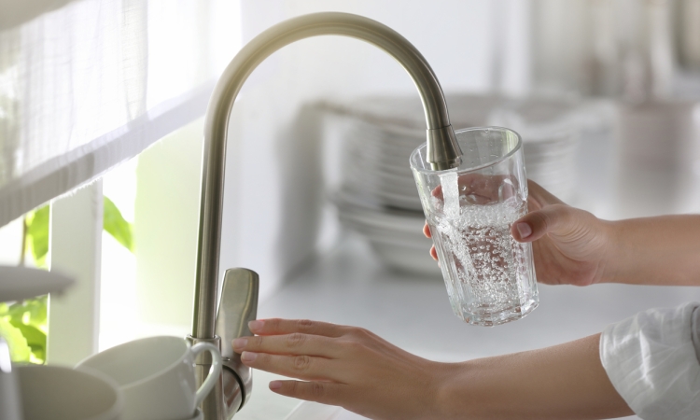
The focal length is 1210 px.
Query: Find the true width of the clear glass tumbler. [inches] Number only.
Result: 2.7
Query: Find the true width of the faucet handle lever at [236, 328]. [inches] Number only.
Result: 1.0
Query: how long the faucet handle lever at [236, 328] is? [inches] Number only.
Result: 4.4
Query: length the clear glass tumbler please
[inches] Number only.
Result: 5.6
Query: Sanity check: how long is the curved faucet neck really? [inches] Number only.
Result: 9.4
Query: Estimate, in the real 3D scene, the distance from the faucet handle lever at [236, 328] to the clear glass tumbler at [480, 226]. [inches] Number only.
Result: 7.9
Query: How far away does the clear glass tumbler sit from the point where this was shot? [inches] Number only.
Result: 33.9
